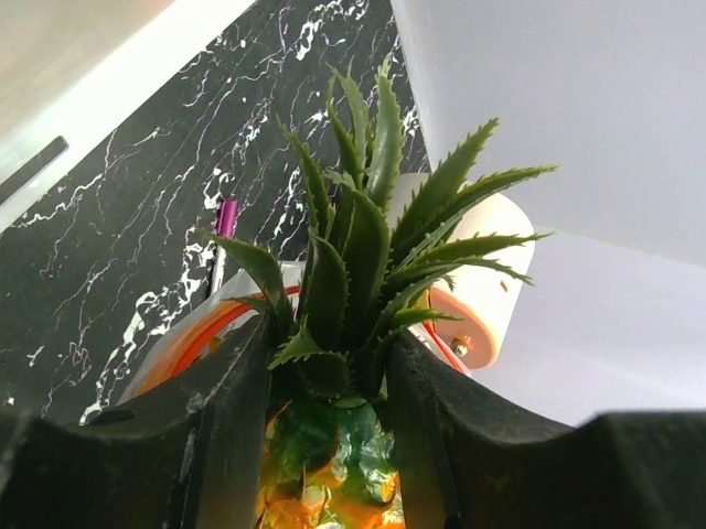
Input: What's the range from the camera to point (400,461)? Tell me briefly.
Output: Roughly 0.110 m from the viewpoint.
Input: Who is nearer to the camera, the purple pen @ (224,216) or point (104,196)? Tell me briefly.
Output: That's point (104,196).
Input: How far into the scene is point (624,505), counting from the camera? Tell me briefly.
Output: Close to 0.031 m.
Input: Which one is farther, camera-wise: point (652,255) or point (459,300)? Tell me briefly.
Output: Point (652,255), by depth.
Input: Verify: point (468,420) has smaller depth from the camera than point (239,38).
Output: Yes
